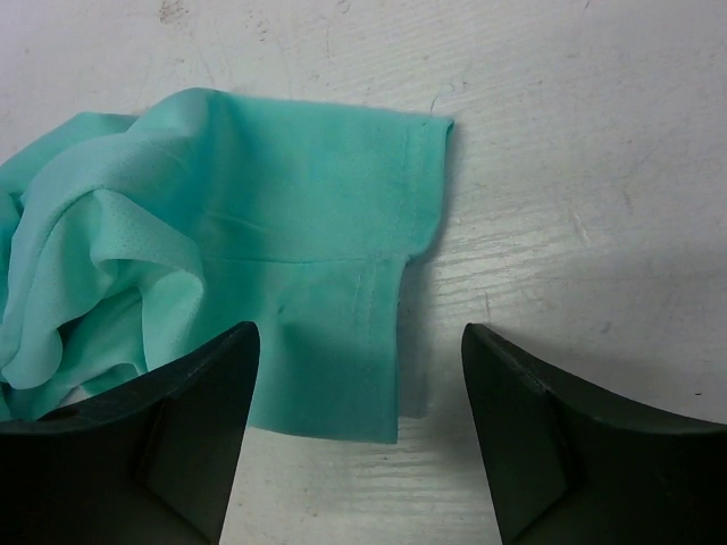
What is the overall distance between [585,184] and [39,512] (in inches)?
5.85

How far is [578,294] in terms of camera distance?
137 mm

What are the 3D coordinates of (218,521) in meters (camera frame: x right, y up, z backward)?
(-0.036, -0.064, -0.113)

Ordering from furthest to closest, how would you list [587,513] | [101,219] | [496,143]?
[496,143] > [101,219] > [587,513]

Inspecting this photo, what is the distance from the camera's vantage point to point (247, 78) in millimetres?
194

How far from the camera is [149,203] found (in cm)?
13.6

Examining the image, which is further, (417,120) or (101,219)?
(417,120)

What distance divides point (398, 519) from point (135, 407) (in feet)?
0.370

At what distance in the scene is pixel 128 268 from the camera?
146 millimetres

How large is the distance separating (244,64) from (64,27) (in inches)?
5.36

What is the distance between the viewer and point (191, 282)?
0.458ft

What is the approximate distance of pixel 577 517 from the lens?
0.229 ft

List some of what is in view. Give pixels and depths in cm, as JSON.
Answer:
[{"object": "flat sleeve", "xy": [331, 240], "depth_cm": 16.6}]

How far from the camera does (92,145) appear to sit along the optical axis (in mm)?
145

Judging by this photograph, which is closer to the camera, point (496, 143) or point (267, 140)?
point (496, 143)

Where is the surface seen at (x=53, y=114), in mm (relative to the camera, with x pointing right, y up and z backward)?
(-173, 88, -249)

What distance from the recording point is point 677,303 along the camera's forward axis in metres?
0.126

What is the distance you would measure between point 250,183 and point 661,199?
0.463 feet
